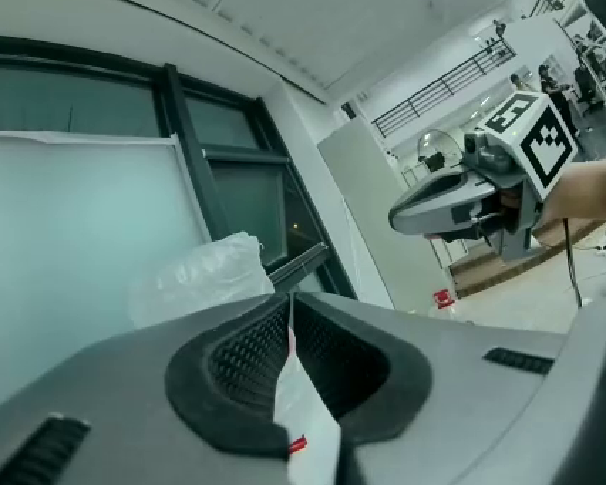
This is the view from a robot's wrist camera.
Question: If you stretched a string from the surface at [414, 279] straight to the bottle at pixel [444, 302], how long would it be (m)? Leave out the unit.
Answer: 0.29

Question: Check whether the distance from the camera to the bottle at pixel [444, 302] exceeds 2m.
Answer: no

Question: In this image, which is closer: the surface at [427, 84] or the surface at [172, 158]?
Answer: surface at [172, 158]

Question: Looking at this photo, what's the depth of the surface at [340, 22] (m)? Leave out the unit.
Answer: 1.32

